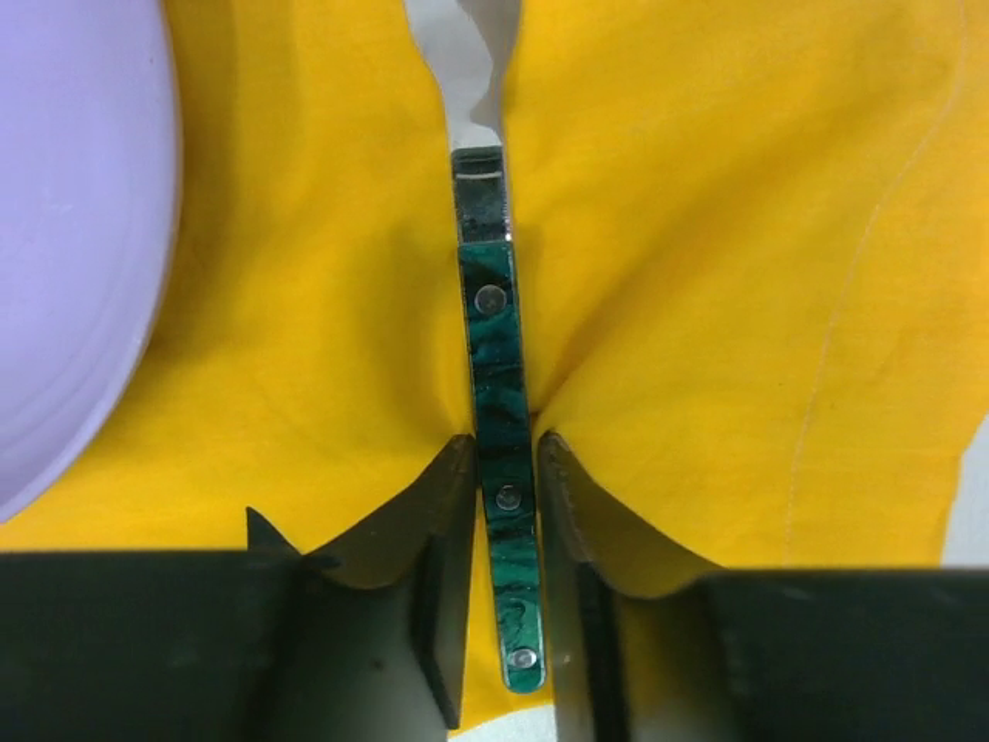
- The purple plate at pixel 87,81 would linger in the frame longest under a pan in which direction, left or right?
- Left
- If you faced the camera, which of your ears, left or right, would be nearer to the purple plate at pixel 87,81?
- Right
